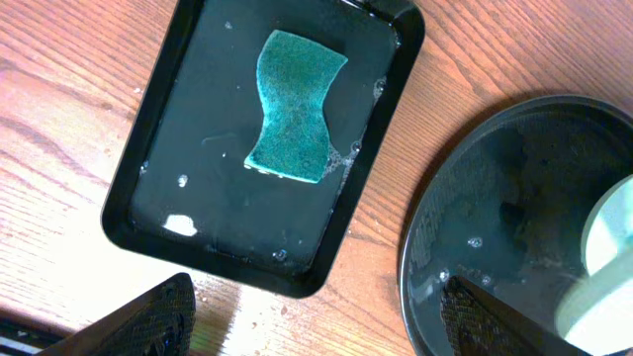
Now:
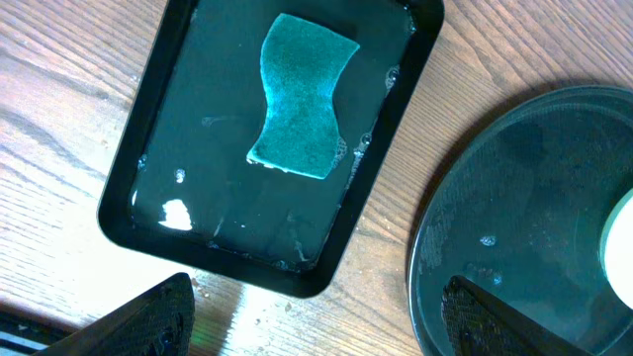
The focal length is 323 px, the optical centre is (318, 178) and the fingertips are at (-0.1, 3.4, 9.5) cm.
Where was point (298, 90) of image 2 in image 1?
[291, 100]
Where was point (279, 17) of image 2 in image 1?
[273, 33]
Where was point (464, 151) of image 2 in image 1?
[449, 157]
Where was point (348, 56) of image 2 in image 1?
[337, 69]
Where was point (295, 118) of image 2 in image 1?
[289, 125]
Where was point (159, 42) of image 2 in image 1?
[163, 56]
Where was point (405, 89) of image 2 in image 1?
[391, 98]
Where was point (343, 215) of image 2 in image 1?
[336, 218]
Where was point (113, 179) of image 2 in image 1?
[116, 185]
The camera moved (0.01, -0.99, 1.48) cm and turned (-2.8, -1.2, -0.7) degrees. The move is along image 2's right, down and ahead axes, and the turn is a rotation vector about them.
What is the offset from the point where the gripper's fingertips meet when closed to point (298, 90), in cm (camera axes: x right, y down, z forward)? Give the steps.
In image 1: (291, 100)
Lens distortion: small
With the camera's turn undone = (291, 100) rotated by (2.8, 1.2, 0.7) degrees = (299, 83)
Parallax in y = 83 - 90 = -7 px, too small to triangulate
Estimated depth ≈ 24.7 cm
Right of the camera = (x - centre x) × depth / focal length = (298 - 318) × 24.7 / 323 = -1.5 cm
Down from the camera = (y - centre y) × depth / focal length = (90 - 178) × 24.7 / 323 = -6.7 cm
Offset = (right, down, depth) - fingertips = (-1.5, -6.7, 24.7) - (-0.1, 3.4, 9.5) = (-1.4, -10.1, 15.2) cm
Between the fingers? no
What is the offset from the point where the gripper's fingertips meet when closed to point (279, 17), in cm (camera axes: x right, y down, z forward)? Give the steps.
In image 1: (273, 33)
Lens distortion: small
With the camera's turn undone = (273, 33) rotated by (2.8, 1.2, 0.7) degrees = (281, 13)
Parallax in y = 13 - 17 = -4 px, too small to triangulate
Estimated depth ≈ 24.0 cm
Right of the camera = (x - centre x) × depth / focal length = (279 - 318) × 24.0 / 323 = -2.9 cm
Down from the camera = (y - centre y) × depth / focal length = (17 - 178) × 24.0 / 323 = -12.0 cm
Offset = (right, down, depth) - fingertips = (-2.9, -12.0, 24.0) - (-0.1, 3.4, 9.5) = (-2.8, -15.4, 14.5) cm
Between the fingers? no
